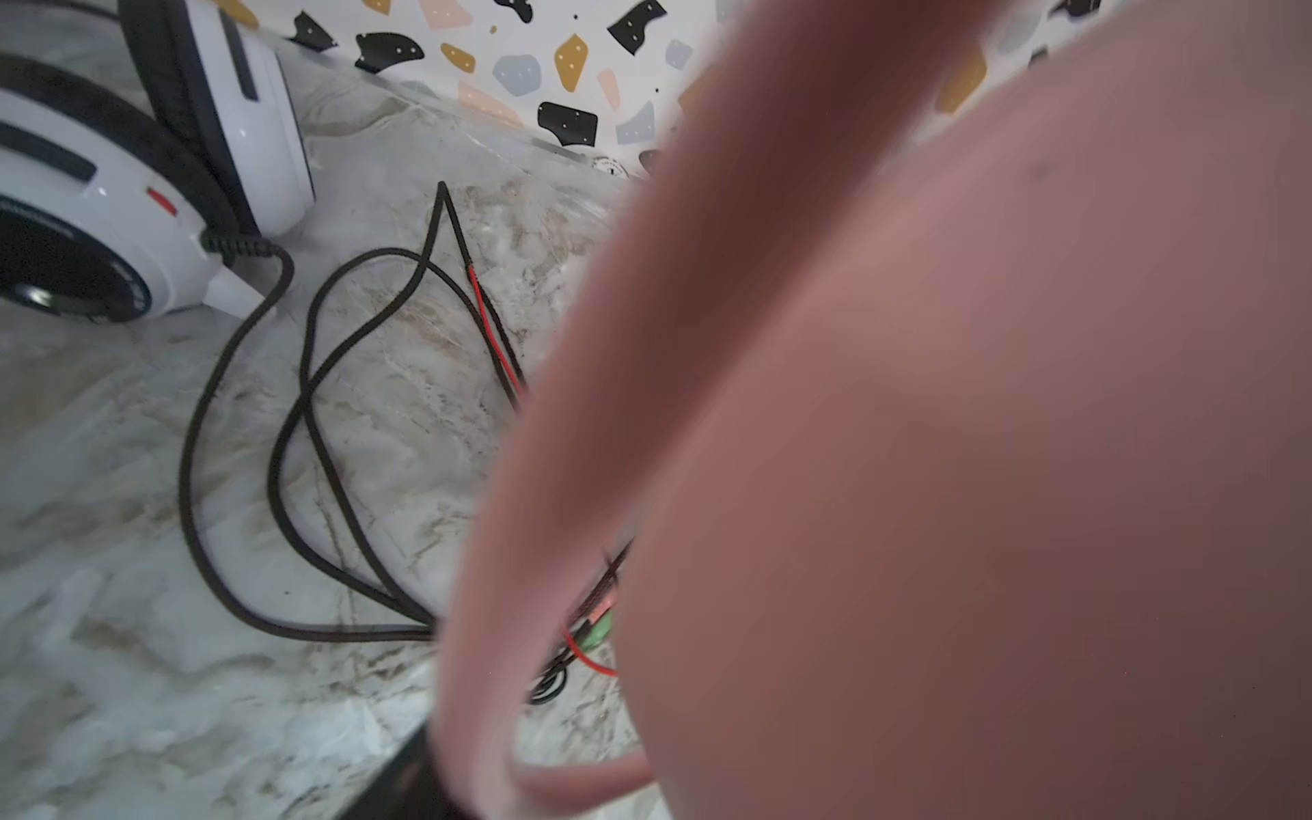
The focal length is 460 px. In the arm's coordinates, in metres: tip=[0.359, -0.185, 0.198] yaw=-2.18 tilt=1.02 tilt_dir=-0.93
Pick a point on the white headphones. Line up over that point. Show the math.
White headphones: at (116, 186)
Where the gripper would land: (480, 693)
Offset right in the image ≈ -0.173 m
Offset up in the image ≈ 0.161 m
Image right, in the arm's axes = (cos(yaw), sin(yaw)) = (cos(-2.18), sin(-2.18)) = (-0.572, -0.820)
Image up, in the arm's axes = (-sin(yaw), cos(yaw)) = (0.820, -0.572)
Move = offset right × image right + offset up × image up = -0.173 × (-0.572, -0.820) + 0.161 × (0.820, -0.572) = (0.231, 0.050) m
Goal = tip + move = (0.359, -0.185) + (0.231, 0.050) = (0.590, -0.135) m
Length of the move = √(0.231² + 0.050²) = 0.236 m
Lined up to begin with (within 0.02 m)? 0.236 ≥ 0.02, so no
